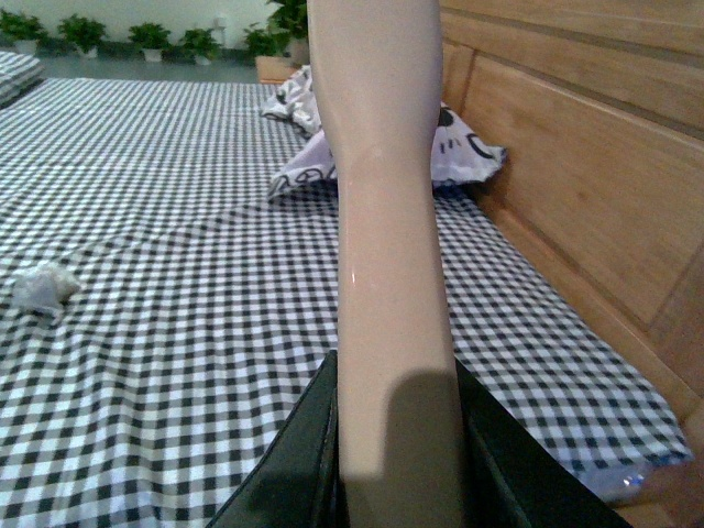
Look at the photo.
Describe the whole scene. A long beige object rises up the middle of the view from dark gripper fingers, above a surface covered in black-and-white checkered cloth. A wooden panel runs along the right side, and whitish patterned bags or cushions lie near it. Green potted plants are lined up in the background.
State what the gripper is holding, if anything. The gripper is holding a long, smooth beige object that looks like a handle.
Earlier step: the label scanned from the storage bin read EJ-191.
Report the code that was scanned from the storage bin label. EJ-191
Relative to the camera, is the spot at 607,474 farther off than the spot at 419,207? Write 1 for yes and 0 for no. 1
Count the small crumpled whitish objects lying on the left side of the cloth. One
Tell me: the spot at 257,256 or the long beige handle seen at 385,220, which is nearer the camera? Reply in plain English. Comparing the spot at 257,256 with the long beige handle seen at 385,220, the nearer to the camera is the long beige handle seen at 385,220.
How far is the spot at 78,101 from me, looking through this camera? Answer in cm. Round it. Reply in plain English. The camera is separated from the spot at 78,101 by 116 cm.
